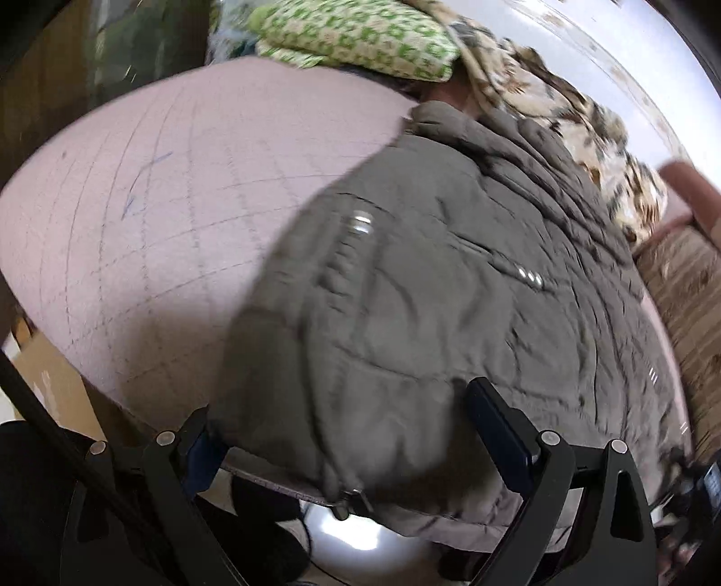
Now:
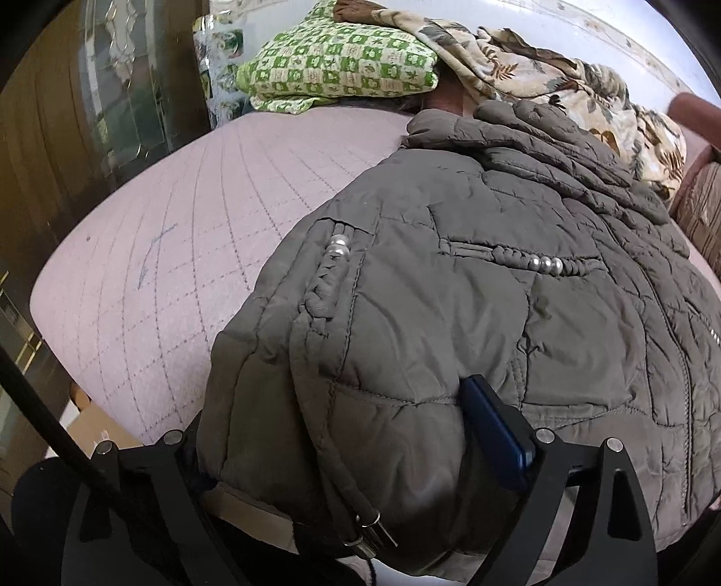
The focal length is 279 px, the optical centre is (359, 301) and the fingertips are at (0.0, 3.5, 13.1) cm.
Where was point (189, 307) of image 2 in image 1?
[184, 248]
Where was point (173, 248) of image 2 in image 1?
[166, 179]
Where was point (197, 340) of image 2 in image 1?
[193, 286]
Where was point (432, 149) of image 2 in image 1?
[439, 143]
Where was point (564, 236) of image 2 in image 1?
[543, 256]
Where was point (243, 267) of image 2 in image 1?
[248, 215]
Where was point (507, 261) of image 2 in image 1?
[500, 266]
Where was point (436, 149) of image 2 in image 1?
[443, 143]
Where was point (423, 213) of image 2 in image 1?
[434, 205]
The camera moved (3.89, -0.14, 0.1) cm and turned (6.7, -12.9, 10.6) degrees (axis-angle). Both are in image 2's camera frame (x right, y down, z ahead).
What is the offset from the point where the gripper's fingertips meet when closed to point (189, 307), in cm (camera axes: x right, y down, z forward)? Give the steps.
Same point in image 1: (184, 248)
Lens distortion: large, but it mostly cancels out here
Corrected for the turn = (184, 248) rotated by (-6.7, 12.9, -10.6) degrees = (260, 309)
Parallax in x = 260 - 189 = 71 px
Pixels from centre = 260 - 359 = -99 px
Depth = (focal length * move right - pixels from centre * move ahead) / parallax = (279 * 3.89 - (-99) * 0.1) / 71 = (1085.31 - (-9.9)) / 71 = 1095.21 / 71 = 15.4 cm
Right of the camera ~ -10.9 cm
Down from the camera ~ 0.4 cm
From the fingertips = (right, down, depth) - fingertips = (-10.9, 0.4, 15.4) - (0.0, 3.5, 13.1) = (-10.9, -3.1, 2.3) cm
Between the fingers? no
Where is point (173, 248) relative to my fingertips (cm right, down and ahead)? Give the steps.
Same point in image 1: (166, 179)
Lens distortion: too large to triangulate
Depth ~ 19.2 cm
Right of the camera ~ -15.6 cm
Down from the camera ~ -4.4 cm
From the fingertips = (right, down, depth) - fingertips = (-15.6, -4.4, 19.2) - (0.0, 3.5, 13.1) = (-15.6, -7.9, 6.1) cm
Between the fingers? no
